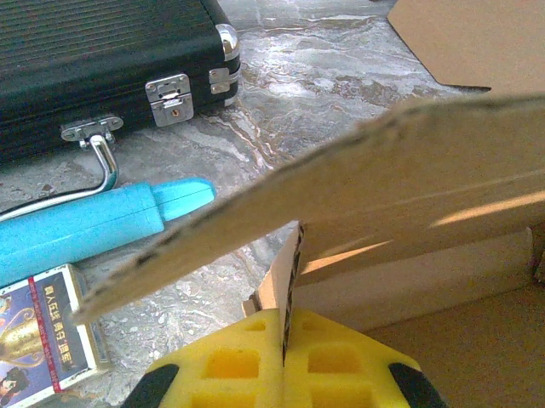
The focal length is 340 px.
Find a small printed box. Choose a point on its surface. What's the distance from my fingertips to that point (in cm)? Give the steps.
Where the fingertips would meet: at (281, 330), depth ~ 9.3 cm
Small printed box: at (48, 353), depth ~ 16.0 cm
Forward = object depth - fingertip depth = 16.0 - 9.3 = 6.7 cm
Right of the fingertips ~ -11.2 cm
Down from the fingertips ~ 3.7 cm
Straight-line distance = sqrt(forward**2 + right**2 + down**2) = sqrt(6.7**2 + (-11.2)**2 + 3.7**2) = 13.6 cm
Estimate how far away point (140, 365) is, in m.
0.18
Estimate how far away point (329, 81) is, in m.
0.29
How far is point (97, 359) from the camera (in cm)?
16.4
